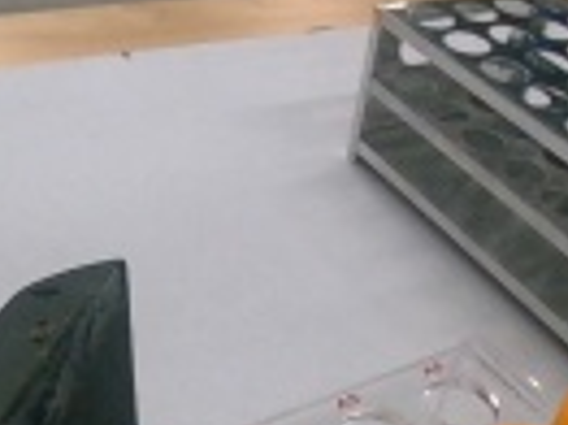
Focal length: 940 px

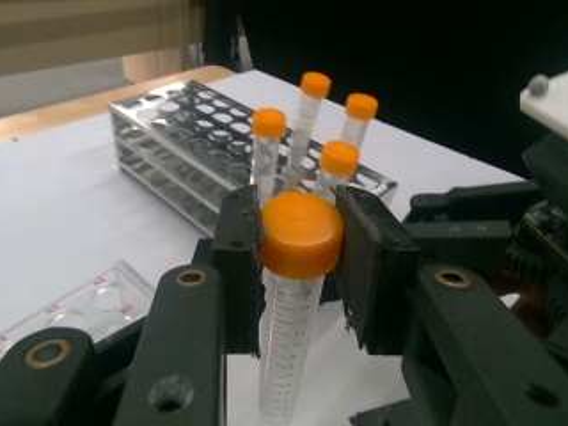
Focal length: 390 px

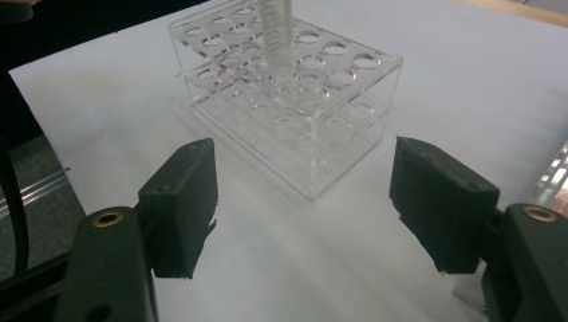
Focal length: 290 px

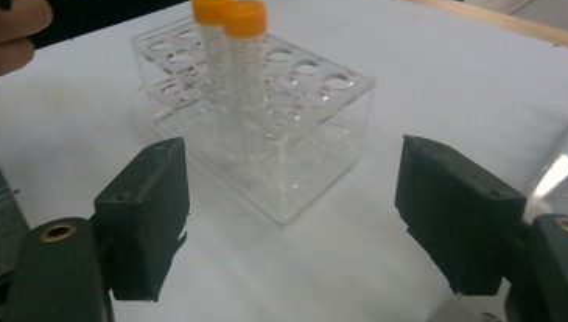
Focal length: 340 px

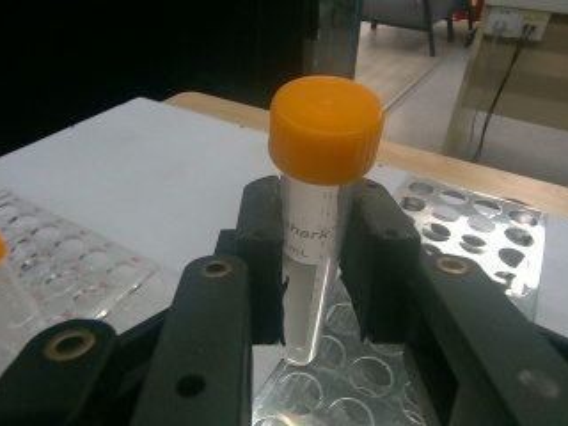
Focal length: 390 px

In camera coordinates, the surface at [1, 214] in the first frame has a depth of 0.363 m.
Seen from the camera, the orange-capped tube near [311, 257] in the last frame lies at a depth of 0.083 m.
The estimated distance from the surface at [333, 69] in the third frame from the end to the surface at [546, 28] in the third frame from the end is 0.328 m.
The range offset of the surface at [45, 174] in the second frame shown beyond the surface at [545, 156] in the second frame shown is 0.225 m.
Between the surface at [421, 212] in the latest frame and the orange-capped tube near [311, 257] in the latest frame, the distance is 0.209 m.
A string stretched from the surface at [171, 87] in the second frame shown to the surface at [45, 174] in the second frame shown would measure 0.152 m.
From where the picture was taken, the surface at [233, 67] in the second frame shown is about 1.602 m away.
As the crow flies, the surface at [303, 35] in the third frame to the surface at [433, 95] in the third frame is 0.139 m.
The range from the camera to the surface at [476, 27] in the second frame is 0.960 m.
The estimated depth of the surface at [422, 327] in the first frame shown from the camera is 0.341 m.
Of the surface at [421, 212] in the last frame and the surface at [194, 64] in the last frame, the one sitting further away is the surface at [194, 64] in the last frame.
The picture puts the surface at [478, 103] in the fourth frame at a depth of 0.308 m.
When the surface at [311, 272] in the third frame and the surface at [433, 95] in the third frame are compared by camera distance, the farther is the surface at [433, 95] in the third frame.
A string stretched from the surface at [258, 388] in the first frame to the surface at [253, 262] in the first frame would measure 0.068 m.
